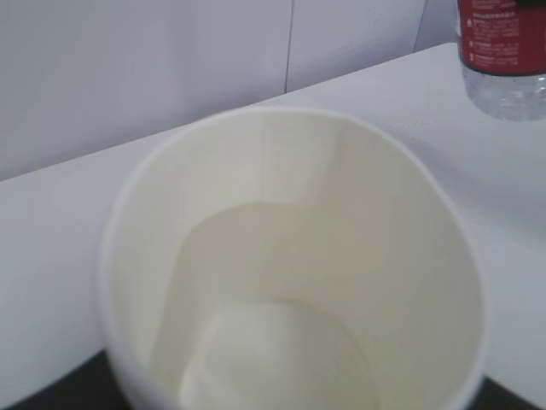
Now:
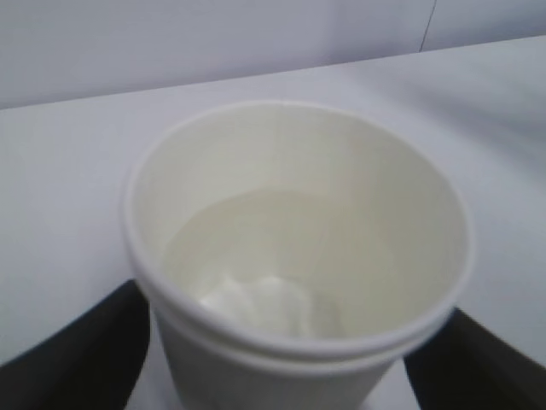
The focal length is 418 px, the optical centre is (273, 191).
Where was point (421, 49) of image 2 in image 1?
[285, 90]
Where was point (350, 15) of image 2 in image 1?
[208, 71]
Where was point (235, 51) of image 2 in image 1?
[92, 124]
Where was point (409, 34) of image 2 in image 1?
[271, 78]
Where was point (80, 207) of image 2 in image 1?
out of view
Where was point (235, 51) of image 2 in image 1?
[91, 124]
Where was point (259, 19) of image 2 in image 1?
[111, 90]
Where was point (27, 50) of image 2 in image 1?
out of view
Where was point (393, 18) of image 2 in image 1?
[253, 67]
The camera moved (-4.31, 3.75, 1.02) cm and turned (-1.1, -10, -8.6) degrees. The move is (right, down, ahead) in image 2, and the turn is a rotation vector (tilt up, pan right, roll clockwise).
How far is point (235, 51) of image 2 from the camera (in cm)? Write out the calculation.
Same point in image 1: (92, 124)
Lens distortion: small
With the camera's turn undone = (92, 124) rotated by (1.1, 10, 8.6) degrees = (184, 100)
Disparity in x = 184 - 235 = -51 px
Pixels from centre = 184 - 273 = -89 px
Depth = (focal length · move right - pixels from centre · move ahead) / disparity = (418 · (-4.31) - (-89) · 1.02) / (-51) = (-1801.58 - (-90.78)) / (-51) = -1710.8 / (-51) = 33.5 cm
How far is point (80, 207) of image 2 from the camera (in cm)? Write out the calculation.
Same point in image 1: out of view, so can't triangulate
Depth by eye ≈ 20.6 cm
